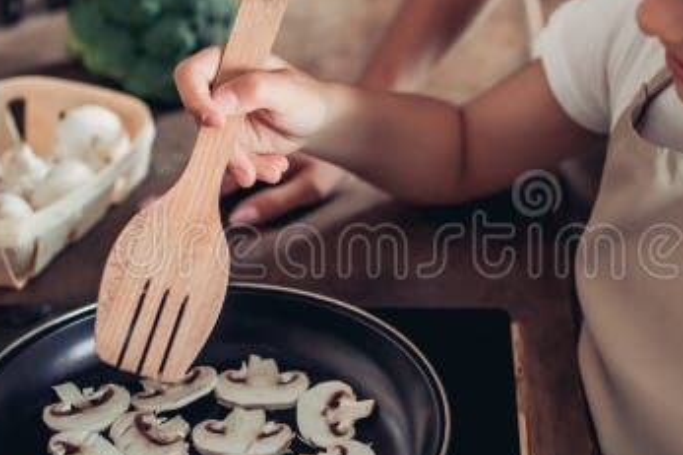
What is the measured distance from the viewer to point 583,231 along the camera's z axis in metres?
1.10

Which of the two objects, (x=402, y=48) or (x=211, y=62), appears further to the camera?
(x=402, y=48)

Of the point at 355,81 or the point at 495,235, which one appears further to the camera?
the point at 355,81

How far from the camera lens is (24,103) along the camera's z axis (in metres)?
1.27

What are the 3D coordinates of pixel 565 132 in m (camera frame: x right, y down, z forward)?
(0.17, -0.07, 1.14)

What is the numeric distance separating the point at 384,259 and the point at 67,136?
27 cm

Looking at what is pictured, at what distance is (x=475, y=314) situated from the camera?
3.36ft

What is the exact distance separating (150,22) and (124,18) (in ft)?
0.08

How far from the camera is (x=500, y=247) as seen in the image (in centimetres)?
114

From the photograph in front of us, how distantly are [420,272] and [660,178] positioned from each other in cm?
22

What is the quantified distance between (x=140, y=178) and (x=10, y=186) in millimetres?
108

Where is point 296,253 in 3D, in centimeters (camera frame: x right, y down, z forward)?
(-3, 2, 113)

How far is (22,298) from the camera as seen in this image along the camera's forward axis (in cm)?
108

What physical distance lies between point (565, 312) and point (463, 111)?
0.19m

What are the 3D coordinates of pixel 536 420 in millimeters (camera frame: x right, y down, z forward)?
(127, 125, 956)

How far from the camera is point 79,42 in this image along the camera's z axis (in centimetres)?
136

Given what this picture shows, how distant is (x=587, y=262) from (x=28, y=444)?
1.29 ft

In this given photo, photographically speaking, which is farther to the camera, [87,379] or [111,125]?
[111,125]

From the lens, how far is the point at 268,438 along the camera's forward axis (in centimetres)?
92

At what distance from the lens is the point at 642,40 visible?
3.44 ft

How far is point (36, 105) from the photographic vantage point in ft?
4.11

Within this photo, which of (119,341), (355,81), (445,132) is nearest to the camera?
(119,341)

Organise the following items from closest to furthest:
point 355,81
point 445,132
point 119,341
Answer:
point 119,341 → point 445,132 → point 355,81
